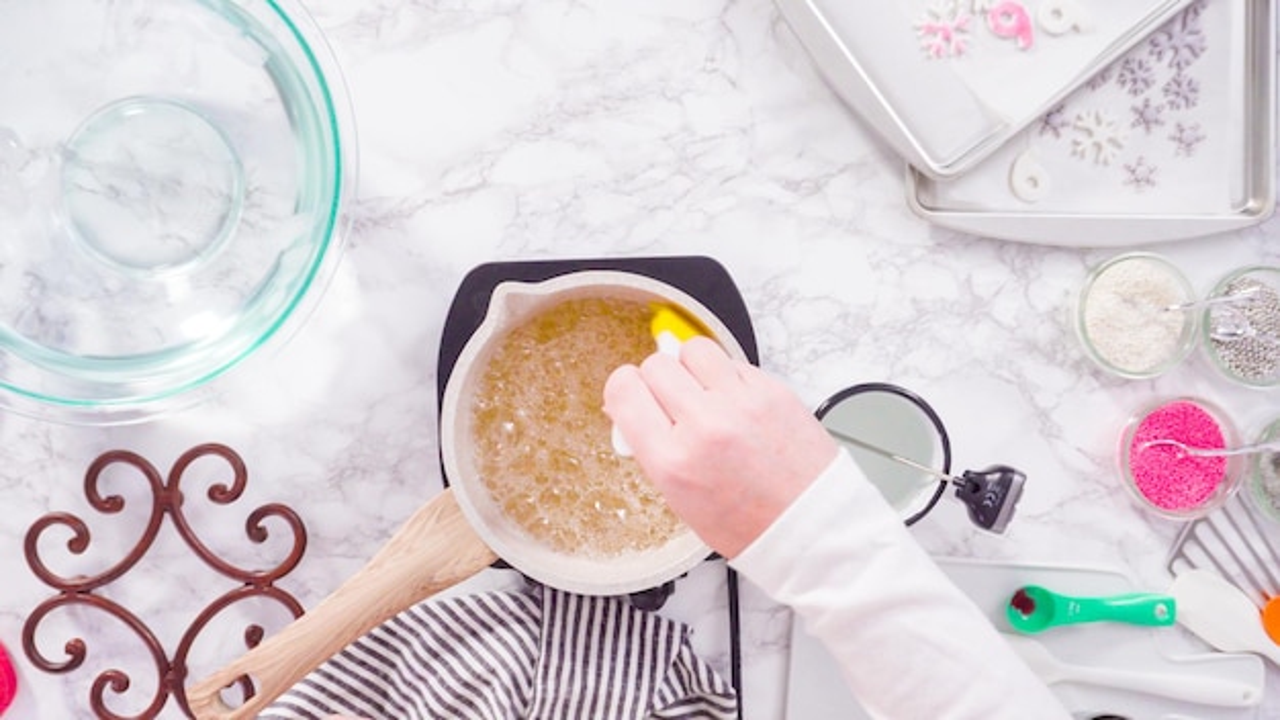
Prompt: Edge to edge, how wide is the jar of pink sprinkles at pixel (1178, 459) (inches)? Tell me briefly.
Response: The jar of pink sprinkles at pixel (1178, 459) measures 2.7 inches across.

